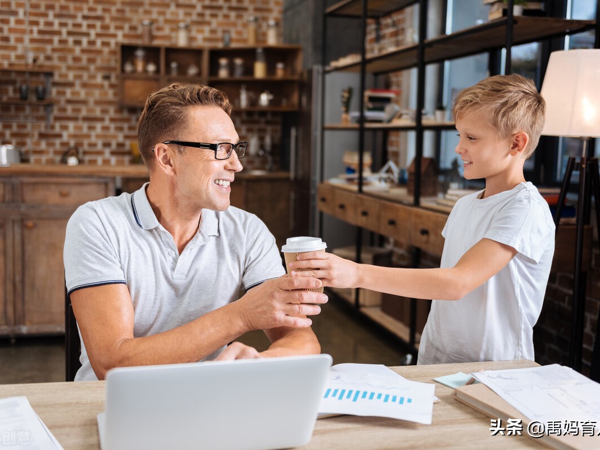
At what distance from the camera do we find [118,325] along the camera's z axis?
1464 mm

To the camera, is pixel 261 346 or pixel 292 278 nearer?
pixel 292 278

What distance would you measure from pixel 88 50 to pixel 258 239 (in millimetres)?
5215

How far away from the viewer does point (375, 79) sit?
5.42 meters

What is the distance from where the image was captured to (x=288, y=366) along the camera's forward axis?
3.09 ft

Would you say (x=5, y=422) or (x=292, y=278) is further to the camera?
(x=292, y=278)

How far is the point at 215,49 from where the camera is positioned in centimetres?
617

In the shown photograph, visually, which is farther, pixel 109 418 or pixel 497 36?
pixel 497 36

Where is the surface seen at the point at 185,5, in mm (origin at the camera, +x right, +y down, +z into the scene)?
(-1167, -2232, 6501)

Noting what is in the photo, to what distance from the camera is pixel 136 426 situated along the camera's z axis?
0.91 metres

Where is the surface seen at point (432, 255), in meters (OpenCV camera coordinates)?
(0.90, 0.21, 4.33)

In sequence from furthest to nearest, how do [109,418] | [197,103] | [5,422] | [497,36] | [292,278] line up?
[497,36] > [197,103] > [292,278] > [5,422] > [109,418]

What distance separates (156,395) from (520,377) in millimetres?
778

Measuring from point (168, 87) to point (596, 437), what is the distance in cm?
129

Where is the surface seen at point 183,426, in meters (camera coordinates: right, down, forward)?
(-0.17, 0.29, 0.93)

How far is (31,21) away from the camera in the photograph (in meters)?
6.14

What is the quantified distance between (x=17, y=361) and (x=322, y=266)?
296 centimetres

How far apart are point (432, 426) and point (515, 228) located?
0.64 metres

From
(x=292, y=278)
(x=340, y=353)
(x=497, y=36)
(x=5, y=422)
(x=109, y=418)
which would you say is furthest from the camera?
(x=340, y=353)

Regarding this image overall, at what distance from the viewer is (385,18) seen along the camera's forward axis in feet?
17.0

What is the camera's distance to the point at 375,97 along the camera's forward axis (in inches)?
170

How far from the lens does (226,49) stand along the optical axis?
618cm

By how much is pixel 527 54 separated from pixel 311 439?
314cm
